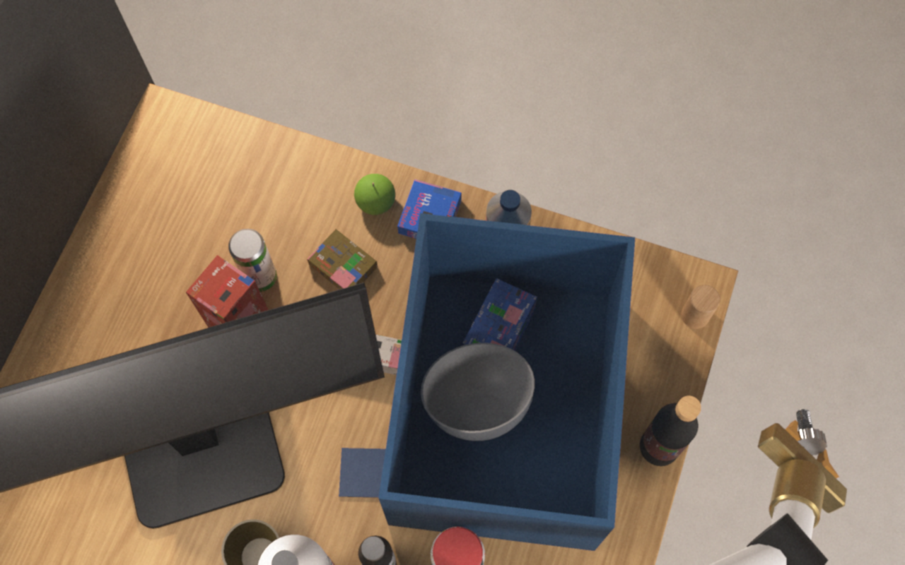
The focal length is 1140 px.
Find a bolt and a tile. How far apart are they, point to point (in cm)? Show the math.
Bolt: at (809, 434), depth ~ 157.8 cm
Tile: at (360, 472), depth ~ 167.3 cm
Offset in the image plane ~ 63.3 cm
Depth offset = 167.3 - 157.8 = 9.5 cm
Total distance = sqrt(offset in the image plane**2 + depth offset**2) = sqrt(63.3**2 + 9.5**2) = 64.0 cm
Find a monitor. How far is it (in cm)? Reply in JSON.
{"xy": [190, 405], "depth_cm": 144.2}
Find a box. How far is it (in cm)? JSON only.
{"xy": [427, 203], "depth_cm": 179.8}
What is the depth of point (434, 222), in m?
1.58
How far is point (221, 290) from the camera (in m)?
1.56
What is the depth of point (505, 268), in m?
1.71
